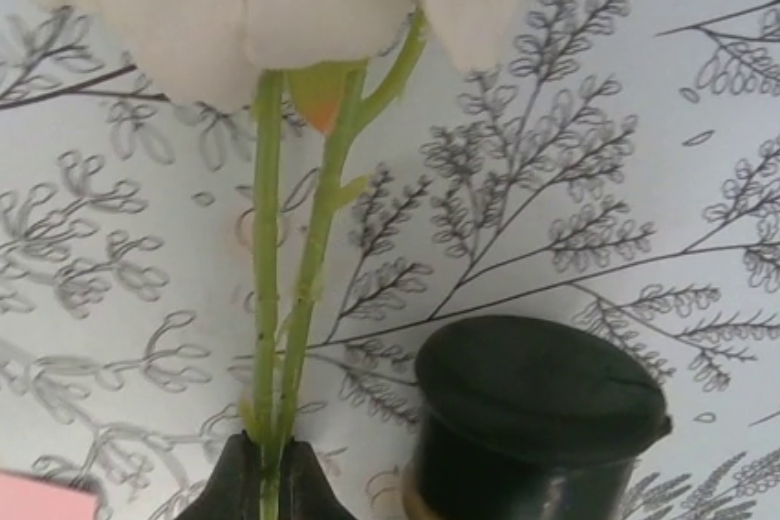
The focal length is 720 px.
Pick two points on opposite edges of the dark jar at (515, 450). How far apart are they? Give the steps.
Physical span: about 3.6 cm
Edge pixels: (418, 440), (633, 462)
Span in pixels = sqrt((633 - 418)^2 + (462 - 440)^2) = 216 px
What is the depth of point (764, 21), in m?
0.116
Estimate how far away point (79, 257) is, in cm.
13.3
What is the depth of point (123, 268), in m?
0.134
